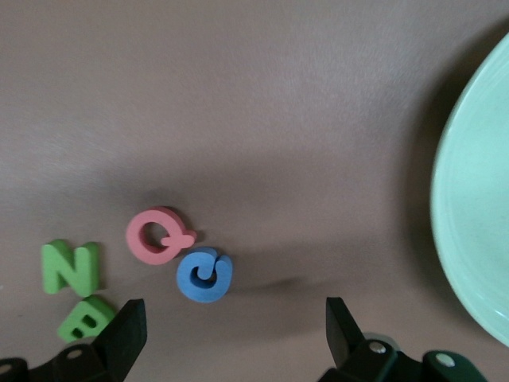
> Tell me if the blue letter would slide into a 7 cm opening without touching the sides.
Yes
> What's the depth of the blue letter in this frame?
17.8 cm
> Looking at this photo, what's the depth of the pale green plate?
16.8 cm
